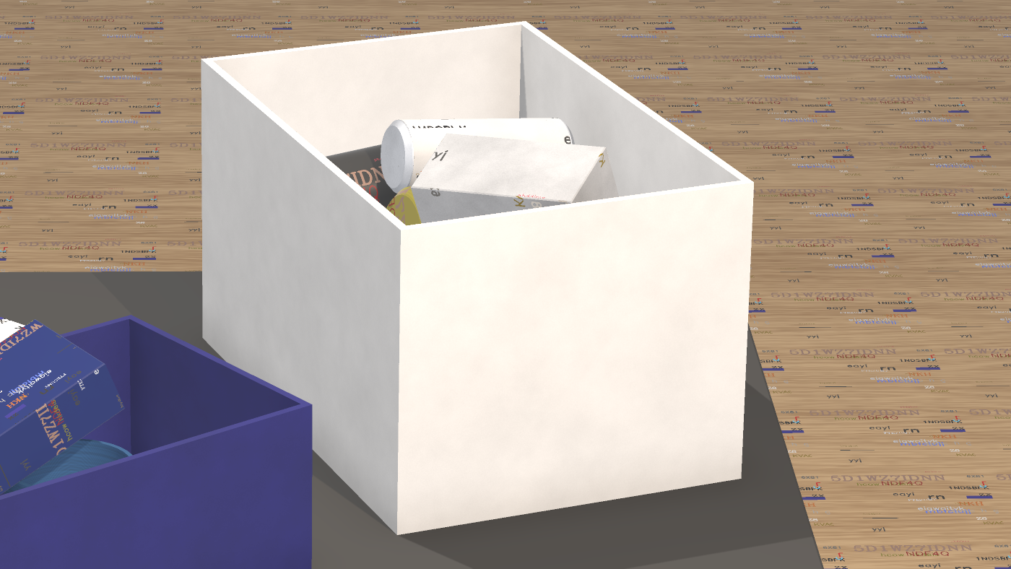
How far does pixel (801,471) sit from pixel (733,358) in metres? Reply in plain English.
Pixel (801,471) lies at a distance from pixel (733,358) of about 1.61 m.
Report the point-to-point distance between pixel (156,477) and pixel (104,533). Report lengths in metres. Reply in plain English.
Straight-line distance, pixel (156,477) to pixel (104,533): 0.05 m.
Compared to pixel (256,515), how much farther from the lens is pixel (200,266) in metres? Reply in plain English.
Measured from the camera, pixel (200,266) sits behind pixel (256,515) by 2.28 m.
Please tell me whether pixel (733,358) or pixel (801,471) is farther from the camera. Reply in plain English.
Looking at pixel (733,358) and pixel (801,471), the one further back is pixel (801,471).
Find out if pixel (156,477) is farther than 1 m from the camera
True or false?
True
Estimate the distance from the camera to pixel (104,533). Report lengths in metres. Reply in plain English.
The distance from the camera to pixel (104,533) is 2.75 m.
